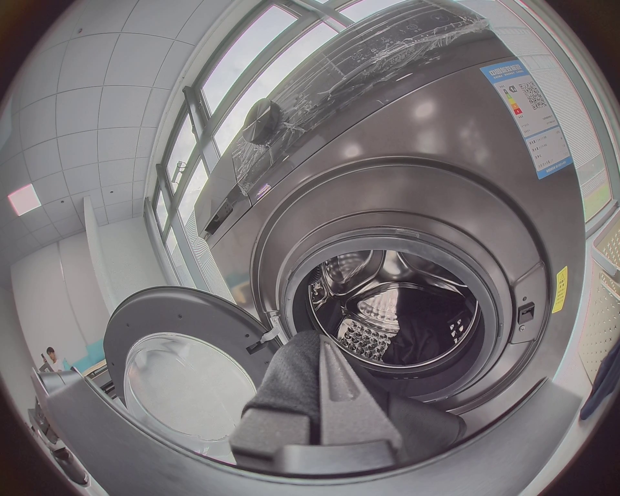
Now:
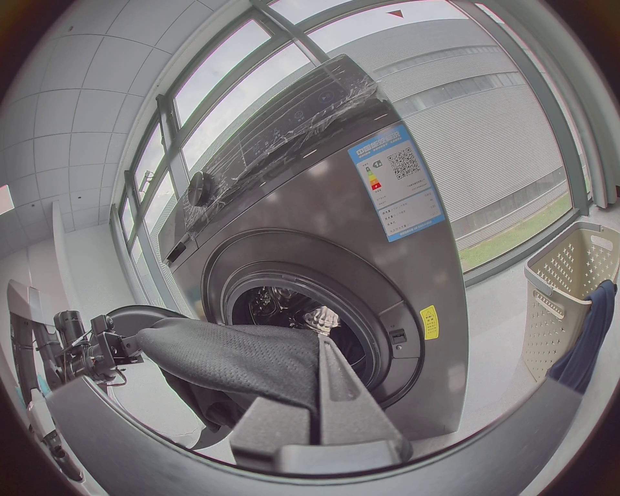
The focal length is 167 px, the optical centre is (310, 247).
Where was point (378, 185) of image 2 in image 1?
[519, 110]
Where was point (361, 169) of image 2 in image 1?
[499, 89]
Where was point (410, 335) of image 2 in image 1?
[536, 310]
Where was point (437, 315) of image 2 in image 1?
[567, 279]
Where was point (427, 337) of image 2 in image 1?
[554, 309]
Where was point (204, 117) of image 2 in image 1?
[235, 101]
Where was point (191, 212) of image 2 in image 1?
[244, 156]
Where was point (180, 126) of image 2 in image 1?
[210, 114]
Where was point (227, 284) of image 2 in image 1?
[291, 255]
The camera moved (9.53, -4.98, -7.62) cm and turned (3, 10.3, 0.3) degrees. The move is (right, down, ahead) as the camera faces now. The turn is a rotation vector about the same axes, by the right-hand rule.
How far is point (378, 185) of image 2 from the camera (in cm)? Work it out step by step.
Same point in image 1: (519, 110)
Lens distortion: too large to triangulate
Depth ≈ 16.3 cm
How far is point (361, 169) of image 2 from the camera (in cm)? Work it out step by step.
Same point in image 1: (499, 89)
Lens distortion: too large to triangulate
Depth ≈ 16.5 cm
